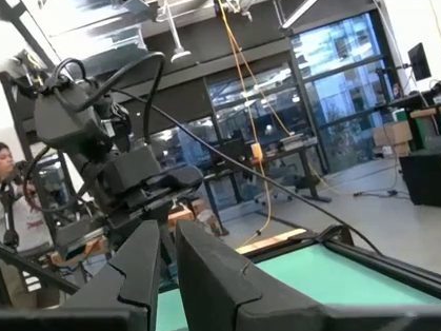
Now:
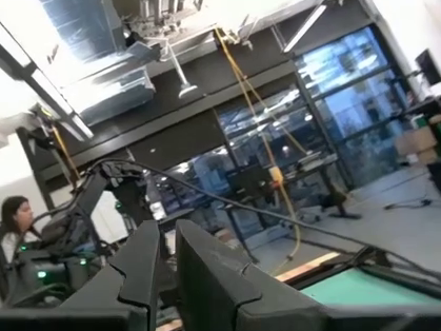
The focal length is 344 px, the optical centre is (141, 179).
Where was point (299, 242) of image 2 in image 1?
[269, 219]
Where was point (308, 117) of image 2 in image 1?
[296, 99]
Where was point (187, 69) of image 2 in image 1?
[183, 33]
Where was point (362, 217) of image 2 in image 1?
[332, 201]
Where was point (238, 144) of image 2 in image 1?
[224, 118]
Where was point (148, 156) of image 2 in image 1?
[134, 119]
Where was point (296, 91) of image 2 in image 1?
[288, 70]
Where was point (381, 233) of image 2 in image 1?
[347, 217]
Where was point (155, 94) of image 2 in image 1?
[146, 55]
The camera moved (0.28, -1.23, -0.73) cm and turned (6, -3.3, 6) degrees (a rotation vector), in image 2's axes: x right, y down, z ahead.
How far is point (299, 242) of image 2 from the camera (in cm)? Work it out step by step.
Same point in image 1: (269, 219)
Lens distortion: small
With the camera's turn undone = (269, 219) rotated by (-6, 3.3, -6) degrees = (300, 242)
Parallax in x = 300 - 299 = 1 px, too small to triangulate
Depth ≈ 373.1 cm
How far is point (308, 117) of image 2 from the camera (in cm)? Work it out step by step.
Same point in image 1: (296, 99)
Lens distortion: small
With the camera's turn undone = (296, 99) rotated by (-6, 3.3, -6) degrees = (309, 118)
Parallax in x = 309 - 308 = 1 px, too small to triangulate
Depth ≈ 455.4 cm
